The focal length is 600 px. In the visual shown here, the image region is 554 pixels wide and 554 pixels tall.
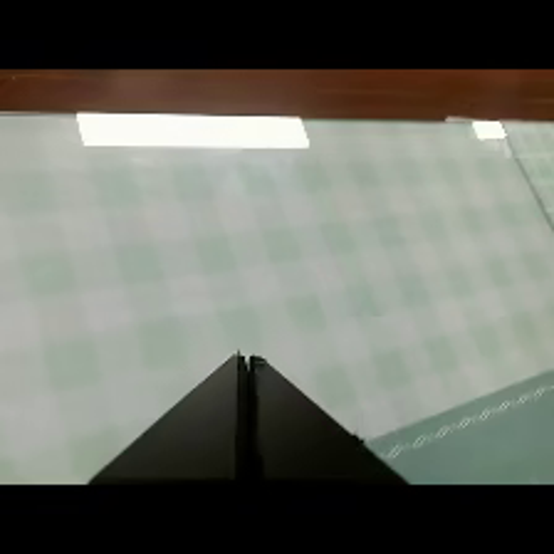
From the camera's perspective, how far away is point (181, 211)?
1.832ft

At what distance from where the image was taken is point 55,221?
0.50 m

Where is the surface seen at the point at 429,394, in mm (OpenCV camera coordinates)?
(176, 111, 613)

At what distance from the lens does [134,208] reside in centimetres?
53.6

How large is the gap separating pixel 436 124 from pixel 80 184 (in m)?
0.50

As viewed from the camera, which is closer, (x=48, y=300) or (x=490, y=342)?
(x=48, y=300)

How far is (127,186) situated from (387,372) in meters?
0.31

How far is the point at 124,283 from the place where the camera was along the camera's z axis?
1.654ft

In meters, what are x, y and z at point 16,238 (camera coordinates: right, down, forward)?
(-0.194, -0.038, 0.475)

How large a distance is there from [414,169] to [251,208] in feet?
0.83

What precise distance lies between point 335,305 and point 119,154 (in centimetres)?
25.5

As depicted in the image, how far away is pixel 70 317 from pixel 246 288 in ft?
0.54

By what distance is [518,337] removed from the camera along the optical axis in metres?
0.71

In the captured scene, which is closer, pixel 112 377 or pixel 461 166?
pixel 112 377

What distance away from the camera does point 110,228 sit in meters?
0.52

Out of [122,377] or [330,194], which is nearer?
[122,377]

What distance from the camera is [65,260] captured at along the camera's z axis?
0.49 meters

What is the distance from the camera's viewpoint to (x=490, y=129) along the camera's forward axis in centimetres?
85.1

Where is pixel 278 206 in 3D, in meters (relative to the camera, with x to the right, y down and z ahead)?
(0.021, -0.083, 0.614)

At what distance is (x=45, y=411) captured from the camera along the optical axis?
17.21 inches

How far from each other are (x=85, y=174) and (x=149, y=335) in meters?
0.16
